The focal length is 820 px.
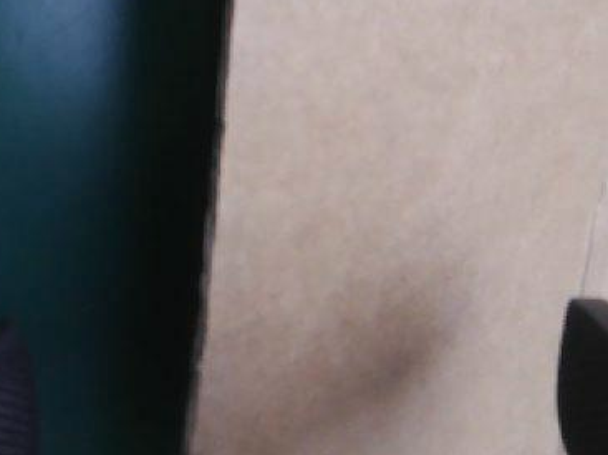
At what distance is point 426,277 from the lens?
130 millimetres

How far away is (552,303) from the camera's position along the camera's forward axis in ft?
0.493

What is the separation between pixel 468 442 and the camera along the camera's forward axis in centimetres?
14.8

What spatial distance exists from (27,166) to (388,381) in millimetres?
66

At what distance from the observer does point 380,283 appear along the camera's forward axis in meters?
0.125

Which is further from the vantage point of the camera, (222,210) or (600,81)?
(600,81)

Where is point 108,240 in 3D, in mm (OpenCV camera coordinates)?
(-32, 2, 134)

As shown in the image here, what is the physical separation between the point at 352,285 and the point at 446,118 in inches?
1.14

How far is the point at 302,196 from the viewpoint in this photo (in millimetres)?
113

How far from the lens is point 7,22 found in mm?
119

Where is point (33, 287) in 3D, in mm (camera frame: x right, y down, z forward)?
(-43, 9, 132)

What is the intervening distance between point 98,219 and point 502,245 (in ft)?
0.219

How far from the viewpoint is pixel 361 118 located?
4.51 inches

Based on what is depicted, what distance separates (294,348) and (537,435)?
64 millimetres

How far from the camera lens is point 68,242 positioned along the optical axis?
13.2cm

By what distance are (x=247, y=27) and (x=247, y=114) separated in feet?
0.037

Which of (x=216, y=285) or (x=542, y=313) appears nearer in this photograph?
(x=216, y=285)

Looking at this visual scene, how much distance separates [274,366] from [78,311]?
38mm

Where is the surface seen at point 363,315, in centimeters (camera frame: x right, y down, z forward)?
(0.9, 1.3, 12.5)

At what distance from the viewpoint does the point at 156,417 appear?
14.8cm
